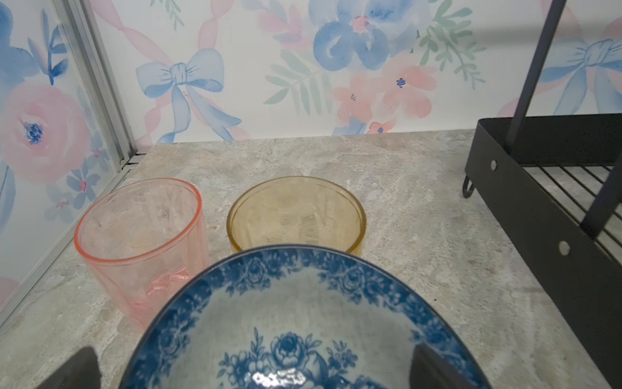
Input: Checking: how far is the surface at (1, 293) from my camera right now?
Output: Roughly 11.4 inches
Input: Is the camera more than 8 inches away from the surface at (489, 174)?
Output: Yep
Input: Guess how far the surface at (160, 73) is from the lens.
Output: Roughly 17.8 inches
Input: Report the depth value at the surface at (224, 70).
Output: Roughly 18.0 inches
Input: The surface at (158, 151) — depth?
Output: Roughly 17.9 inches
Input: When you look at this picture and think about how far things are from the camera, which would you say is nearer, the surface at (184, 304) or the surface at (300, 148)?
Output: The surface at (184, 304)
Input: I need the actual distance from the surface at (184, 304) to the surface at (160, 73), not the on-screen one.
Output: Roughly 17.0 inches
